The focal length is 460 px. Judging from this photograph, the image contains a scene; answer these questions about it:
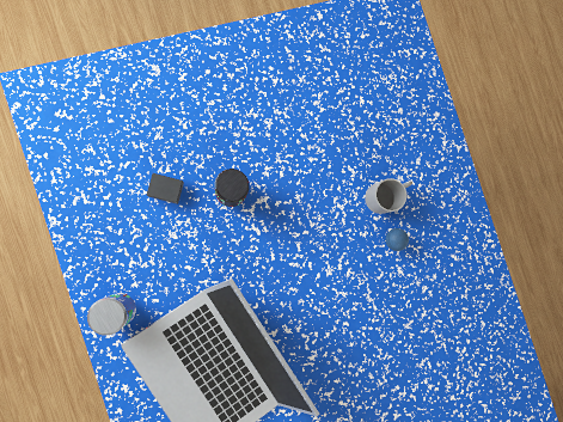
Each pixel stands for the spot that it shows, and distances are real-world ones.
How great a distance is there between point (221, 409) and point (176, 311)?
0.801 feet

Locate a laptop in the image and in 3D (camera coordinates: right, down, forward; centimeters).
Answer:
(214, 368), at (-15.0, 35.8, 105.2)

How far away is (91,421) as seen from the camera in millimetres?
1898

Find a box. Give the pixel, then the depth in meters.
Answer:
(165,188), 1.042 meters

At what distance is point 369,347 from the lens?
3.652ft

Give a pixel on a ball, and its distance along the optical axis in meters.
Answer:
(397,239), 1.086 meters

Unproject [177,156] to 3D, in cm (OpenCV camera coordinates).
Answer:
(-24.1, -12.8, 109.1)

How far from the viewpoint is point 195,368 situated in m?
1.05

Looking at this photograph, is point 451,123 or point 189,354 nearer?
point 189,354

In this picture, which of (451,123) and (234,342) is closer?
(234,342)

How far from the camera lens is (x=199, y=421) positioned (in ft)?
3.41

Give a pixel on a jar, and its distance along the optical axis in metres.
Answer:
[231,187], 0.972 metres

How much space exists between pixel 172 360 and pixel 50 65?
0.72m

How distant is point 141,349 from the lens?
1037 millimetres

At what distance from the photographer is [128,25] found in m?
2.04

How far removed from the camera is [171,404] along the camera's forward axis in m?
1.04

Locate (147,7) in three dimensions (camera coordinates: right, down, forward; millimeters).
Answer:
(-581, -887, 2052)

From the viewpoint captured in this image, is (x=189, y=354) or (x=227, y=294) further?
(x=189, y=354)

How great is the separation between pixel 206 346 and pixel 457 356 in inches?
24.73

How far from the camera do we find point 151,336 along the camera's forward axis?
3.417 feet

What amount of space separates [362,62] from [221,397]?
0.88 metres
